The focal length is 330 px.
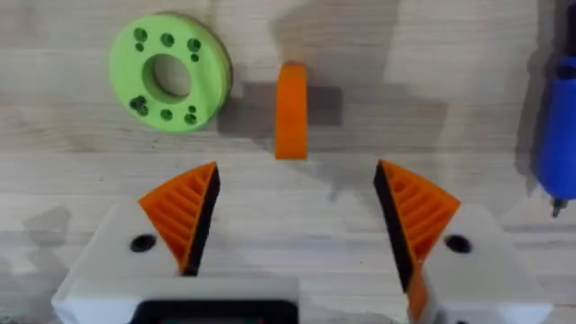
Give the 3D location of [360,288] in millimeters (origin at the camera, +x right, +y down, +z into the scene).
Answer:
(77, 148, 370)

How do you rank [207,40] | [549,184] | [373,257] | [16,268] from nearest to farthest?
[207,40] → [549,184] → [373,257] → [16,268]

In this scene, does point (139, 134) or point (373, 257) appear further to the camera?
point (373, 257)

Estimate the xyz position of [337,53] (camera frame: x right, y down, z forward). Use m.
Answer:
(0.036, -0.081, 0.258)

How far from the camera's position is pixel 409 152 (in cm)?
29.3

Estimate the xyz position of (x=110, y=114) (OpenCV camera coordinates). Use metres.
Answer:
(-0.158, -0.037, 0.287)

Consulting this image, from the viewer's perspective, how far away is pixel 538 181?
0.916 ft

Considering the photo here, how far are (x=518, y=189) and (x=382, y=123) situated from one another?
0.147 m

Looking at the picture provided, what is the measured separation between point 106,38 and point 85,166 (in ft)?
0.412

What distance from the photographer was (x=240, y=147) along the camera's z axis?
296 mm

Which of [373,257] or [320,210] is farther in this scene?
[373,257]

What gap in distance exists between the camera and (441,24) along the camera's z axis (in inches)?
9.68

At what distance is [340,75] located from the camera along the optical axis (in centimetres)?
26.5

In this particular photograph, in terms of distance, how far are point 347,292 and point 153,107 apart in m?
0.282

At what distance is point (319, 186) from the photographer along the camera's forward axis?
31.2cm

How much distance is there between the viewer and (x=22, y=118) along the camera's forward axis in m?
0.291

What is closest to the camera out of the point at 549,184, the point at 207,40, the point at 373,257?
the point at 207,40

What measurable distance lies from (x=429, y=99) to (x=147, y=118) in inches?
9.07

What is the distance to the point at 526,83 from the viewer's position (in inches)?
10.33

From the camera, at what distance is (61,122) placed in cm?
29.2

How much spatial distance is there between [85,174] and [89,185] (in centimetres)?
1.3

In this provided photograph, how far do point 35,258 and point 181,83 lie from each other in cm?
27.8

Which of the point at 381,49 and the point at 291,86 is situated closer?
the point at 291,86
